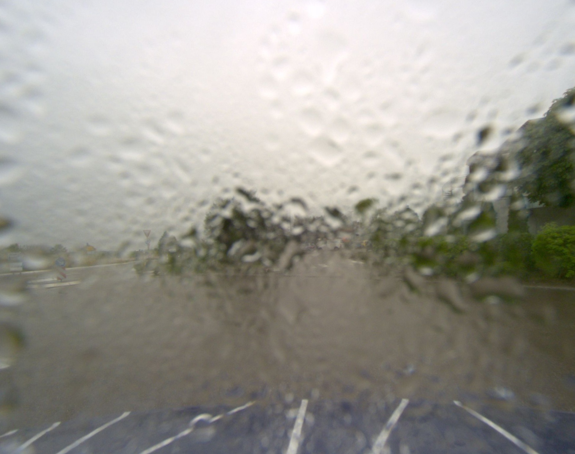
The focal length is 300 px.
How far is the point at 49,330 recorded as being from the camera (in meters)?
7.84

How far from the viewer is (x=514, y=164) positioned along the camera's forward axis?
13483mm

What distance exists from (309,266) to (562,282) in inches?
552

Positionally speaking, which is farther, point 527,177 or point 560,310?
point 527,177

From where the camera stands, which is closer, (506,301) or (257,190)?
(506,301)

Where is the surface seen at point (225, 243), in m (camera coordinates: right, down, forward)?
(-5.80, 1.66, 28.85)

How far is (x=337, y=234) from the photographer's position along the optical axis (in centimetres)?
5647

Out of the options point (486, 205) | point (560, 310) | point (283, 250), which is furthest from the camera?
point (283, 250)

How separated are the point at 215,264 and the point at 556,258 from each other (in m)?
23.4

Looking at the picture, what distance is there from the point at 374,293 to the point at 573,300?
5.83m

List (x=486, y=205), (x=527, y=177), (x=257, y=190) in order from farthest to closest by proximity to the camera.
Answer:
(x=257, y=190) > (x=486, y=205) > (x=527, y=177)

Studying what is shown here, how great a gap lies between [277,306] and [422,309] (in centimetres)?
389

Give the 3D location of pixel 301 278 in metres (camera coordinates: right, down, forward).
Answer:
(0.80, 2.71, 15.37)

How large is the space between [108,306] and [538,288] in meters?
14.4

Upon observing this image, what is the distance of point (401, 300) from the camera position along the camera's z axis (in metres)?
8.26

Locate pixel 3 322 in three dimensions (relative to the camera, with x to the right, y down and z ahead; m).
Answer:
(-8.72, 2.97, 9.54)

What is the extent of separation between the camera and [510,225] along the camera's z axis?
63.2 ft

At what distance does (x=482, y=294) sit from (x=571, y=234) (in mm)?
3158

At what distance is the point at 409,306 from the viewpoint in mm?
7313

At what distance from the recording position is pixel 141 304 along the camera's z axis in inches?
418

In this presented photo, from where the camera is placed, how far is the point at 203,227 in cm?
3142

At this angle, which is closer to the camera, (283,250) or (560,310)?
(560,310)

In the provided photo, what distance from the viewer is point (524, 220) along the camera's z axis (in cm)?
1866
